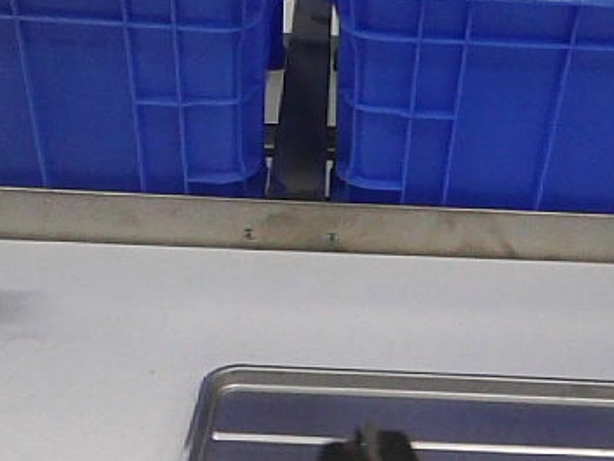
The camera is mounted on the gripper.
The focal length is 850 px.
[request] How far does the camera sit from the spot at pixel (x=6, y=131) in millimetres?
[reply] 569 millimetres.
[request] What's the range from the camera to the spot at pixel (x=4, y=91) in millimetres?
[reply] 552 millimetres.
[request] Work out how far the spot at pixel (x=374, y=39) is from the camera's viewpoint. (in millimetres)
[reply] 520 millimetres.
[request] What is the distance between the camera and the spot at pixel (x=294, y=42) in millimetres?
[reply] 827 millimetres.
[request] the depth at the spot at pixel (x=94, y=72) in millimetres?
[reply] 541 millimetres.
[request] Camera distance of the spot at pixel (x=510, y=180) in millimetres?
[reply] 573 millimetres.
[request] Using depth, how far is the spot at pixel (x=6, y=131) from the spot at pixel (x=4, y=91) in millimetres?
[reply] 29 millimetres.
